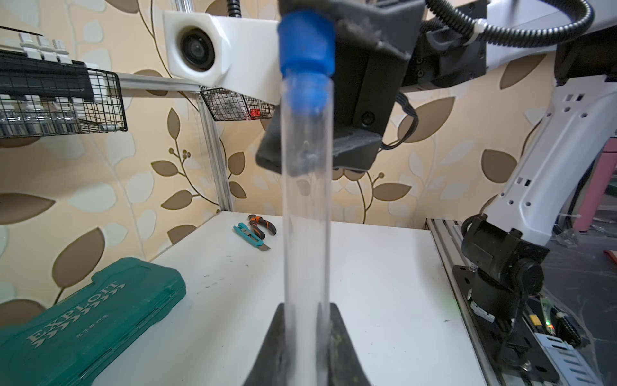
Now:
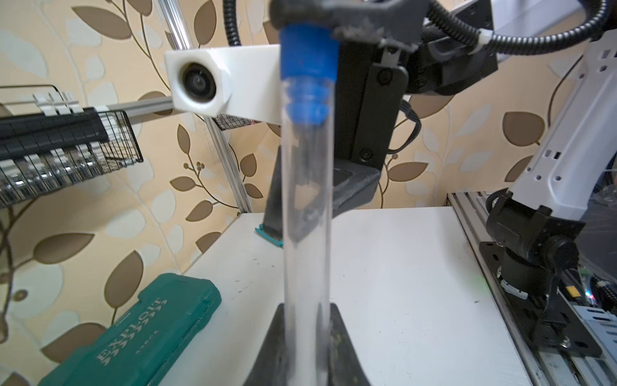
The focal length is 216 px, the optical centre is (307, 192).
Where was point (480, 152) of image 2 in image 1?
[460, 183]
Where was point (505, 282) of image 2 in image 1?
[475, 304]
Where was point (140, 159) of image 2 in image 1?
[124, 128]
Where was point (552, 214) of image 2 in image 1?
[522, 237]
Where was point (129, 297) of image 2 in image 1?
[81, 278]
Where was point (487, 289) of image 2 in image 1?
[458, 309]
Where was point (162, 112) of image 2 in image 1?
[156, 92]
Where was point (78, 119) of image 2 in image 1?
[65, 69]
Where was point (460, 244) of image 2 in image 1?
[435, 266]
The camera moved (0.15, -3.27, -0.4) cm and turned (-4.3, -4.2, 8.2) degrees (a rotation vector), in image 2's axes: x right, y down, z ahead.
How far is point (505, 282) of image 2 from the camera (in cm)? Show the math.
Match in image 1: (475, 304)
Lens distortion: small, but non-square pixels can throw off triangulation
Depth ≈ 35.0 cm
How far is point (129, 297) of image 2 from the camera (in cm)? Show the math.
Match in image 1: (81, 278)
Lens distortion: small, but non-square pixels can throw off triangulation
Depth ≈ 50.6 cm
